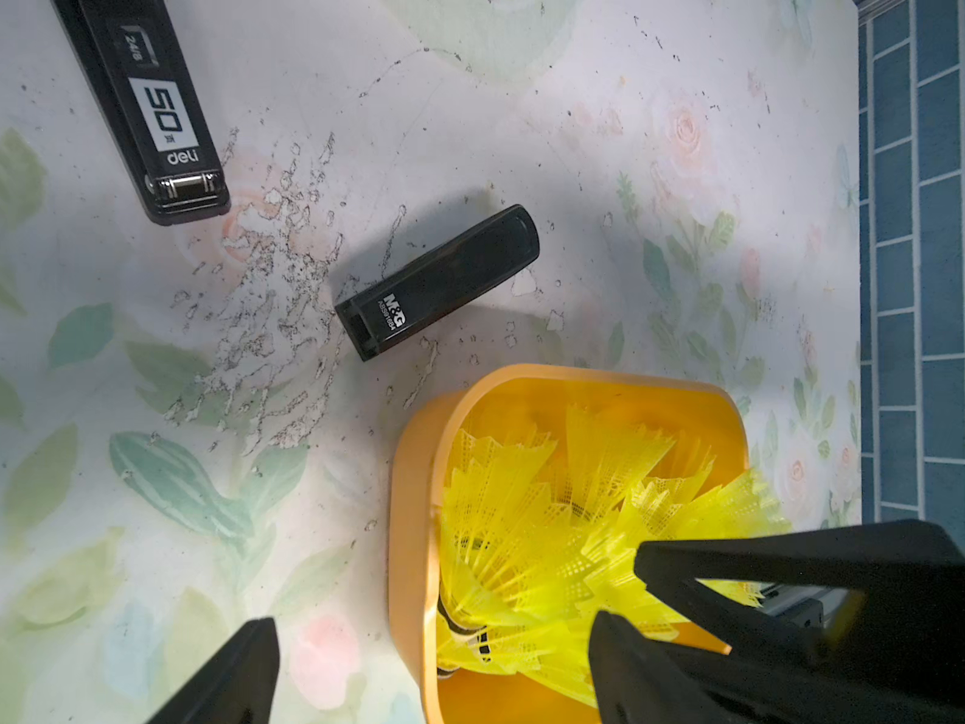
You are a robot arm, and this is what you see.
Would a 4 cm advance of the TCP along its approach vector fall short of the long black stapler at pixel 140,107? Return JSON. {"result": true}
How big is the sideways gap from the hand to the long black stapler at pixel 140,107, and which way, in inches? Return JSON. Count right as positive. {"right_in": -3.8}
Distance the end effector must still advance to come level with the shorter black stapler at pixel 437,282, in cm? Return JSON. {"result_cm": 12.5}
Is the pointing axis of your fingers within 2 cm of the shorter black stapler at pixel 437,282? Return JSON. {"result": false}
